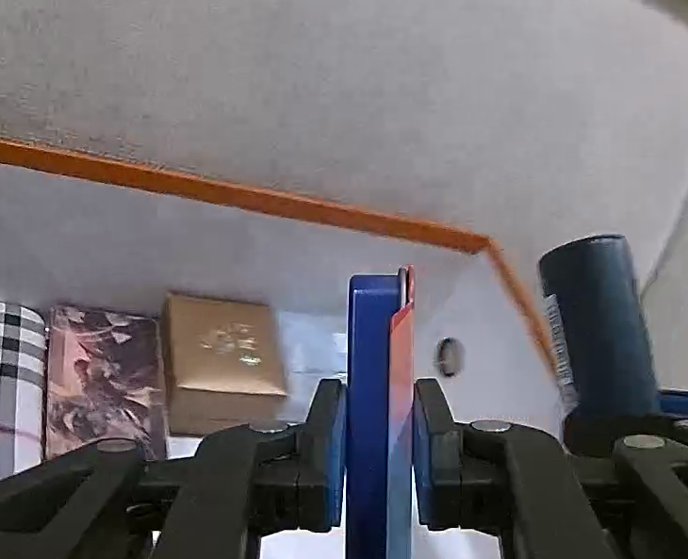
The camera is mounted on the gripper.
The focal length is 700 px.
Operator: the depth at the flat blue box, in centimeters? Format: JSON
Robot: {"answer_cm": 13.7}
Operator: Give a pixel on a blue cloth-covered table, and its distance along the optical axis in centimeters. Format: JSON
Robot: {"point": null, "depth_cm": null}
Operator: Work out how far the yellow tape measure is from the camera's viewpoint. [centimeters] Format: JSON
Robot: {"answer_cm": null}
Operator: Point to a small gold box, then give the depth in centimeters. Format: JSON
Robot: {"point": [222, 359], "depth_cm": 34.0}
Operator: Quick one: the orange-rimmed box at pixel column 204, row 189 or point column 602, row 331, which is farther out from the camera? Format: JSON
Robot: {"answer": "orange-rimmed box at pixel column 204, row 189"}
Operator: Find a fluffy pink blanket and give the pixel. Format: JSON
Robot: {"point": null}
